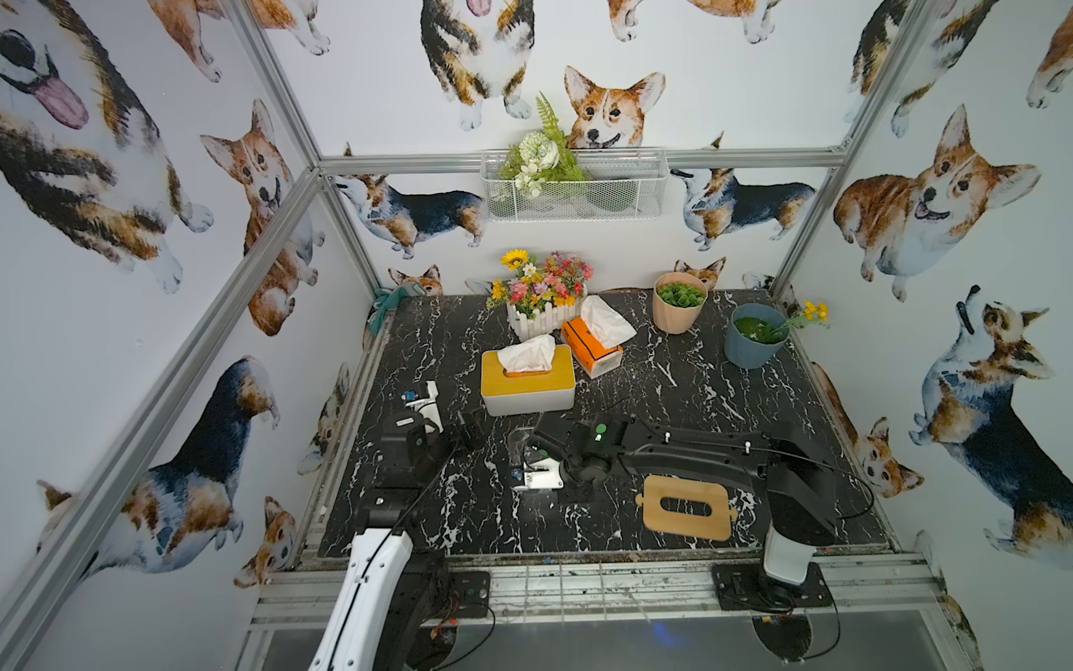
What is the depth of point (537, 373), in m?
0.97
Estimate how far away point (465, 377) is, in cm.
106.3
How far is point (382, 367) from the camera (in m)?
1.09
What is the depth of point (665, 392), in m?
1.03
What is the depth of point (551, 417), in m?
0.63
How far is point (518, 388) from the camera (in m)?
0.93
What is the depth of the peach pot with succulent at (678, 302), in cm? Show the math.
Endpoints: (653, 302), (703, 302)
Physical size ~ 12.5 cm
Size in the image = 703 - 653 = 50 px
Focal length ~ 420 px
Depth = focal length * physical size / size in the image = 420 * 12.5 / 50 = 105.0 cm
